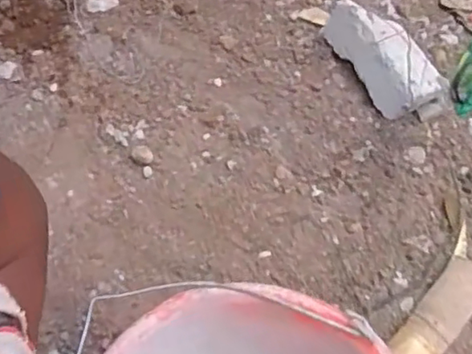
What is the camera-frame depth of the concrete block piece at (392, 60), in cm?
70.7
